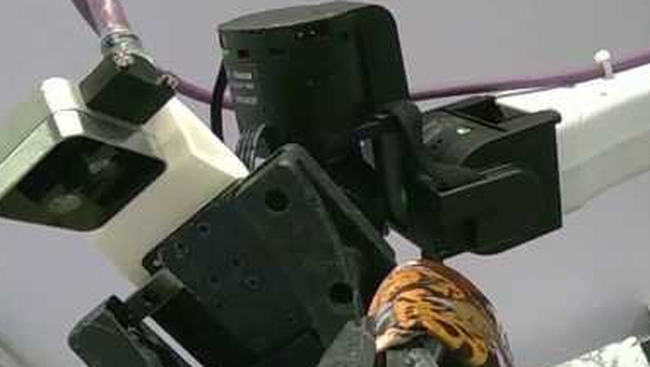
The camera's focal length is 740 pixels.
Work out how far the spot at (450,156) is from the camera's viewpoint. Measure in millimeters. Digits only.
335
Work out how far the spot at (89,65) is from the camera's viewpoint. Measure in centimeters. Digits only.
75.7
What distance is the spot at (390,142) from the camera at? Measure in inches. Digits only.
12.5
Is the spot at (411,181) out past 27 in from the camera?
nope
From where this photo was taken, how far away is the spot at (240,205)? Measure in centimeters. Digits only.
22.1
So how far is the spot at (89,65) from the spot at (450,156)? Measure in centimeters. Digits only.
52.0
